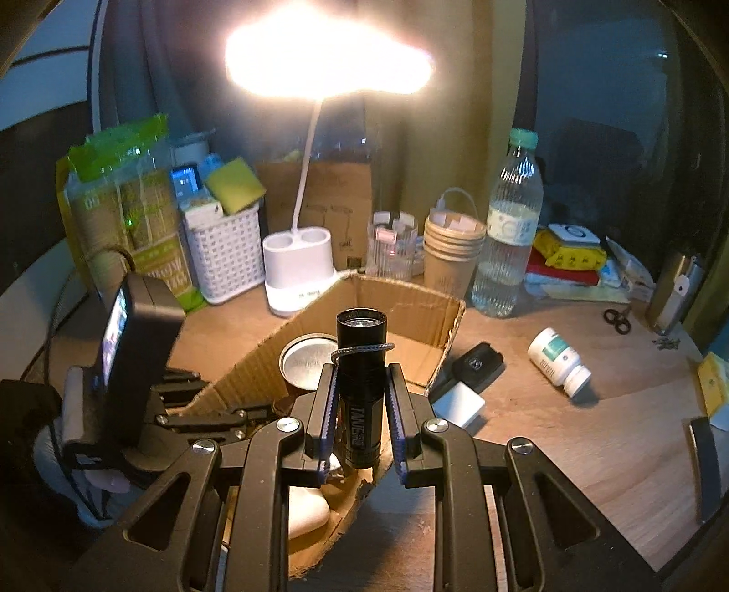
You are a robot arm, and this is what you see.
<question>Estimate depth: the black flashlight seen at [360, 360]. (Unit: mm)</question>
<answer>106 millimetres</answer>
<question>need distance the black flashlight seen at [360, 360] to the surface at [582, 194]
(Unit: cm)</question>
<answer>67.4 centimetres</answer>
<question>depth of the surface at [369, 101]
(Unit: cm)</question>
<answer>35.0 centimetres</answer>
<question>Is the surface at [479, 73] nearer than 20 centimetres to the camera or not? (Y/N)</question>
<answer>N</answer>
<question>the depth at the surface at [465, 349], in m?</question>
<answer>0.296 metres</answer>
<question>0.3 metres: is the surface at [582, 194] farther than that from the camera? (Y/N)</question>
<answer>Y</answer>
